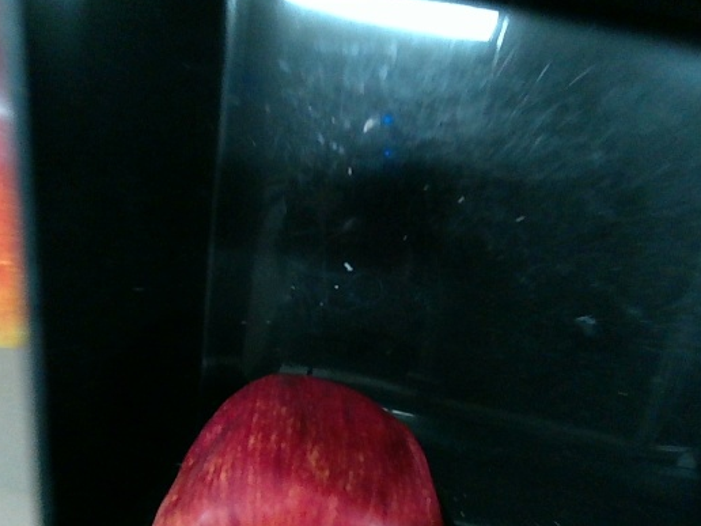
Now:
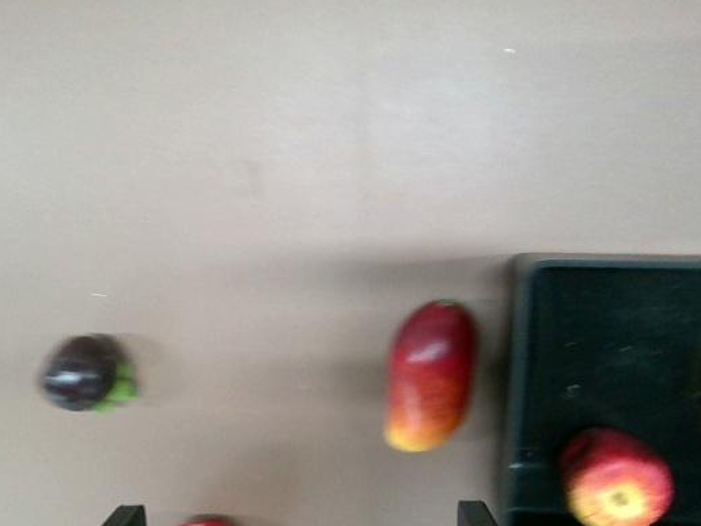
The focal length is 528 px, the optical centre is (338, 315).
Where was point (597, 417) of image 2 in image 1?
[388, 335]
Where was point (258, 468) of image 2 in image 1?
out of view
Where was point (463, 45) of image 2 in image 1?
out of view
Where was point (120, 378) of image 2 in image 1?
out of view
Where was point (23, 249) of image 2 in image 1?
out of view
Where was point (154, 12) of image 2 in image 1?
out of view
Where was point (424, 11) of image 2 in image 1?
out of view
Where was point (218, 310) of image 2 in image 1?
out of view
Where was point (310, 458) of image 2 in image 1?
out of view
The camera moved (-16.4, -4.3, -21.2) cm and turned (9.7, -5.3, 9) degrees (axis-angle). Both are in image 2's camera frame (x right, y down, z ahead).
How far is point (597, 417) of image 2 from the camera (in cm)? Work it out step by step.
Same point in image 1: (388, 335)
Lens distortion: small
With the camera's turn undone = (388, 335) rotated by (-9.7, 5.3, -9) degrees = (449, 414)
Disparity in x = 449 − 597 = -148 px
Pixels from centre = 449 − 338 = 111 px
Depth = (focal length × move right − pixels from centre × move ahead) / disparity = (528 × (-16.4) − 111 × (-21.2)) / (-148) = (-8659.2 − (-2353.2)) / (-148) = -6306 / (-148) = 42.6 cm
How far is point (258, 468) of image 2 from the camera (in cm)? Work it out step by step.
Same point in image 1: out of view, so can't triangulate
Depth ≈ 47.1 cm
